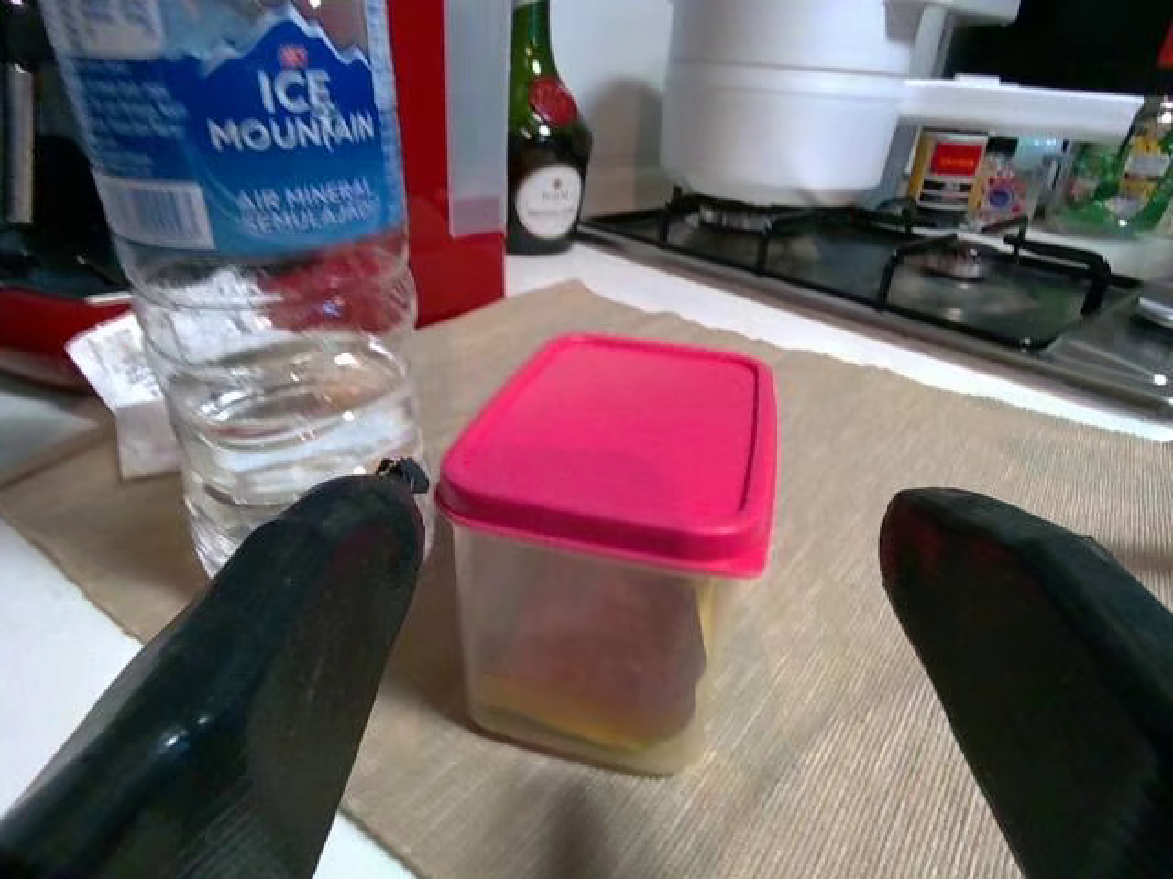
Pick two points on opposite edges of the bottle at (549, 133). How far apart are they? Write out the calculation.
Actual size ≈ 14.9 cm
Edges: (547, 252), (551, 41)
Size in pixels = sqrt((551 - 547)^2 + (252 - 41)^2) = 211 px
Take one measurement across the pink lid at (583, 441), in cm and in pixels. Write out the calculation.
Actual size ≈ 6.1 cm
Edges: (472, 425), (774, 471)
Size in pixels = sqrt((774 - 472)^2 + (471 - 425)^2) = 305 px
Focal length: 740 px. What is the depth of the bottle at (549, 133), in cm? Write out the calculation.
Depth = focal length * actual size / size in pixels = 740 * 14.9 / 211 = 52.3 cm
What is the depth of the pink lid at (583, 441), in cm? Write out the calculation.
Depth = focal length * actual size / size in pixels = 740 * 6.1 / 305 = 14.8 cm
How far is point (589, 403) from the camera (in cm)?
16.5
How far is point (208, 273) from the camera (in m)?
0.14
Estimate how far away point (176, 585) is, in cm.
20.5
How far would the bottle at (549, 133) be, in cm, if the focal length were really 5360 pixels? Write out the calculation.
Depth = focal length * actual size / size in pixels = 5360 * 14.9 / 211 = 378.5 cm
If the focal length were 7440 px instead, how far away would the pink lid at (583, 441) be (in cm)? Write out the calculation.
Depth = focal length * actual size / size in pixels = 7440 * 6.1 / 305 = 148.8 cm
